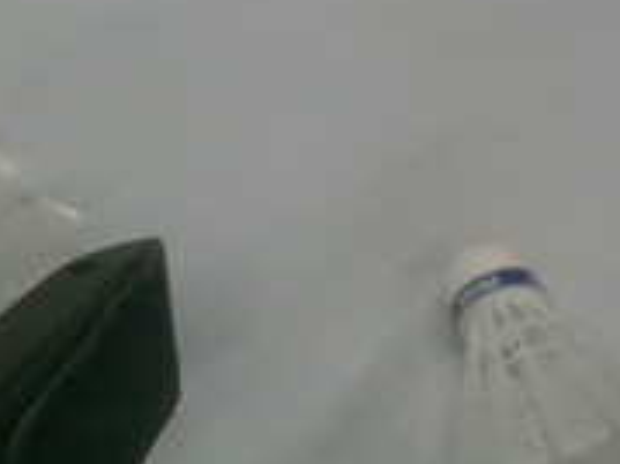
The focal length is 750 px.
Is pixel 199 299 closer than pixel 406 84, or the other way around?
pixel 199 299

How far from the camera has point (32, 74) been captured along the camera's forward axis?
22.6 centimetres

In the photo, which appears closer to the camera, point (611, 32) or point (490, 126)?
point (490, 126)

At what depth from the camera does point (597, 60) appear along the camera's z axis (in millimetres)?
285

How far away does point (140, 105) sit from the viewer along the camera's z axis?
22.8 cm

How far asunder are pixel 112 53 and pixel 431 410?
0.462ft

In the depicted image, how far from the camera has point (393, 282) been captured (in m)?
0.213

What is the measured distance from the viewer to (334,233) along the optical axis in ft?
0.716

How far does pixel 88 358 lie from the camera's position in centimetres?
7.8

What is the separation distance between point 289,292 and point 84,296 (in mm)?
125

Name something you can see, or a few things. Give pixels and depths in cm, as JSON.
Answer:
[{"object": "shuttlecock", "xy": [545, 441], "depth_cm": 14.3}]

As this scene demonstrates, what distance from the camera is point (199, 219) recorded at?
8.33 inches

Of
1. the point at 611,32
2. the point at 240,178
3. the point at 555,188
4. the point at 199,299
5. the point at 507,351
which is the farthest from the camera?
the point at 611,32

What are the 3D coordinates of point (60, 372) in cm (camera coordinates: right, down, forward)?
(-2.3, 1.3, 7.4)

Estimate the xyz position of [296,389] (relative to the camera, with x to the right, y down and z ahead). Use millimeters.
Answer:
(-3, 39, 191)

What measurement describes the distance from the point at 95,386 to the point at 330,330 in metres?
0.126

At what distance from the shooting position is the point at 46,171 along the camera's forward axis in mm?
210

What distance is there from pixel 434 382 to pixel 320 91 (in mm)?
102
